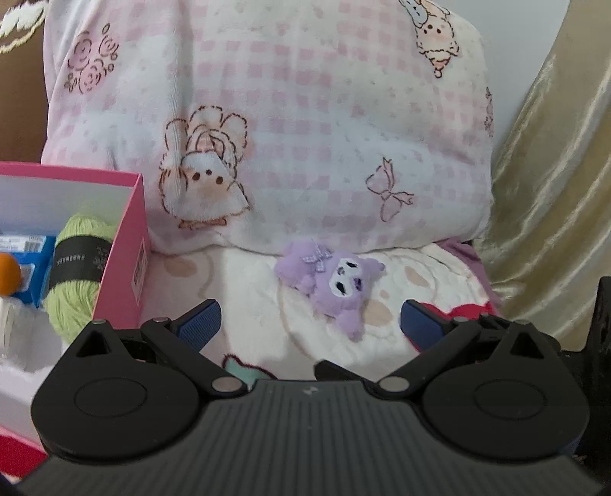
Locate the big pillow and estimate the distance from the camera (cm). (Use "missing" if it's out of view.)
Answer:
(286, 126), 27.6 cm
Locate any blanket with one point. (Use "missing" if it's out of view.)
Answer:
(248, 274)
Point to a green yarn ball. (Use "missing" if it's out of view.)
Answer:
(78, 267)
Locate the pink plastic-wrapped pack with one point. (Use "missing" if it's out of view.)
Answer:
missing
